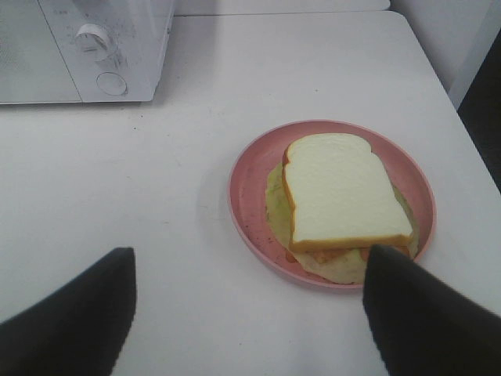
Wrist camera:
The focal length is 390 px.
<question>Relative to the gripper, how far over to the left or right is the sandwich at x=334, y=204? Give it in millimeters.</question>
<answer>Right: 83 mm</answer>
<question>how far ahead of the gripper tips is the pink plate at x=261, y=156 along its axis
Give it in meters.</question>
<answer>Roughly 0.329 m</answer>
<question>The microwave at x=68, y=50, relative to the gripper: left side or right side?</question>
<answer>Left</answer>
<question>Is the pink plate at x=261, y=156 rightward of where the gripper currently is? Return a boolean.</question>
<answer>True</answer>
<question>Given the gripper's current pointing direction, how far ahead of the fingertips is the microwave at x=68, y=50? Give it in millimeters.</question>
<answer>Roughly 380 mm</answer>
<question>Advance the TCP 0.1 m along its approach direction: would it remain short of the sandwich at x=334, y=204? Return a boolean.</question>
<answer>True</answer>
